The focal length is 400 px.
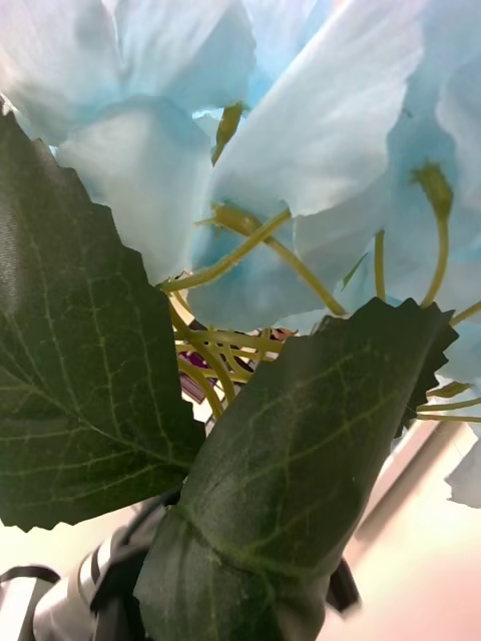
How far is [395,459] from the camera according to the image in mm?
525

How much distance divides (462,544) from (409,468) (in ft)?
0.477

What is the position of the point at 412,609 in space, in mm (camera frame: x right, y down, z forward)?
(183, 298, 403)

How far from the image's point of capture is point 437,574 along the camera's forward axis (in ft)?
1.324

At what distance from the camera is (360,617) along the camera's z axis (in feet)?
1.485

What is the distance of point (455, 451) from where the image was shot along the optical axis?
493mm

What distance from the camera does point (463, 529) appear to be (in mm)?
412

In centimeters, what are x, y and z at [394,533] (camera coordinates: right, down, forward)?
(20.1, 26.8, 49.3)

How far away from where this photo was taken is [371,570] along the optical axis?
48.3 cm

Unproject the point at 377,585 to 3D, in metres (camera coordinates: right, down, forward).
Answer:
(0.168, 0.312, 0.461)

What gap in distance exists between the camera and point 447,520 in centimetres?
43.6

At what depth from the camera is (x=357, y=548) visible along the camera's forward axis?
1.747ft

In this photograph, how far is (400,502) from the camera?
0.519m
